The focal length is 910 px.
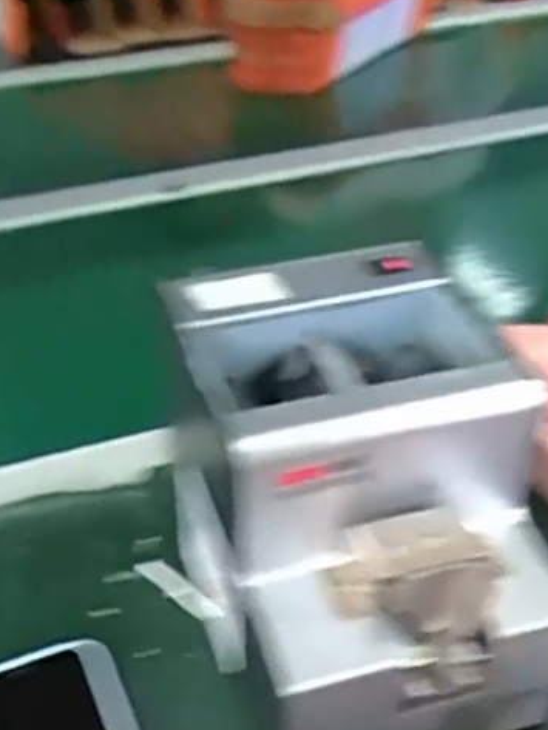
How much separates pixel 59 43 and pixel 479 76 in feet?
1.84

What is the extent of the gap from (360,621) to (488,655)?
0.161 feet

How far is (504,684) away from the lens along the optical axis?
35.3 centimetres

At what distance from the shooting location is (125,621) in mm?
429

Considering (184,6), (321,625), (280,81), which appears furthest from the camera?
(184,6)

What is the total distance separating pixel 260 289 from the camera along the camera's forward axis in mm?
396

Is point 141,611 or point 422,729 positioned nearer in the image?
point 422,729

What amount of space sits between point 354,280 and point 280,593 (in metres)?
0.14

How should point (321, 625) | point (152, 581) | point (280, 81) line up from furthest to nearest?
point (280, 81) → point (152, 581) → point (321, 625)

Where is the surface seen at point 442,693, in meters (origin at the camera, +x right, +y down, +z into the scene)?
(0.064, 0.125, 0.343)

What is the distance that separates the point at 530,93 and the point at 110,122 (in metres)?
0.60

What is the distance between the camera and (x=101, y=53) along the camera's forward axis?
107.9 cm

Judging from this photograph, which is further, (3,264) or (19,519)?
(3,264)

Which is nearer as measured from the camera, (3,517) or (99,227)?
(3,517)

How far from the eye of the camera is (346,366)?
1.258ft

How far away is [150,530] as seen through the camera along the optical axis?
0.48 m

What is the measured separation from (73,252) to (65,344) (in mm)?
95

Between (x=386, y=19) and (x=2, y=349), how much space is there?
2.031 feet

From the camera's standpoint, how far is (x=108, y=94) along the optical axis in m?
1.11

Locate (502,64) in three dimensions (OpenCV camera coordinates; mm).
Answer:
(309, -407, 1276)

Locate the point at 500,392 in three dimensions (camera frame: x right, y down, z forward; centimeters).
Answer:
(8.5, 1.1, 34.8)

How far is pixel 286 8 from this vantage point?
0.95 metres

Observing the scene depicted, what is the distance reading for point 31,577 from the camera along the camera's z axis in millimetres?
443
